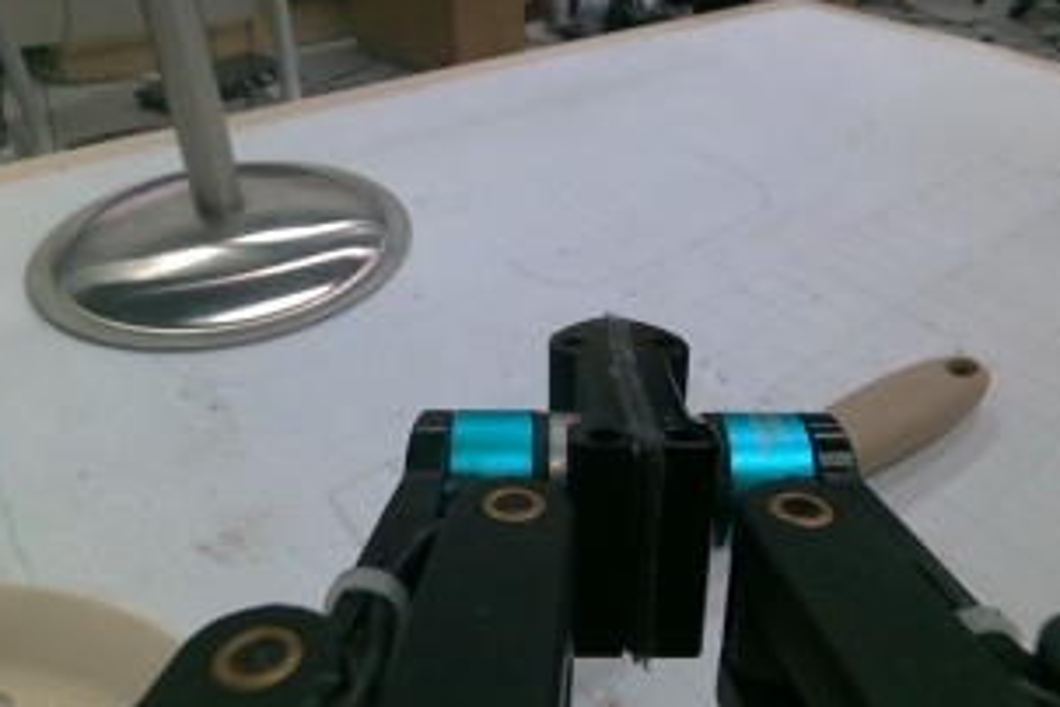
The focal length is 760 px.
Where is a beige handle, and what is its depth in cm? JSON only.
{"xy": [897, 414], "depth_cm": 22.2}
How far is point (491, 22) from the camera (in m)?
2.24
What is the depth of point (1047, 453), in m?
0.23
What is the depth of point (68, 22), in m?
1.64
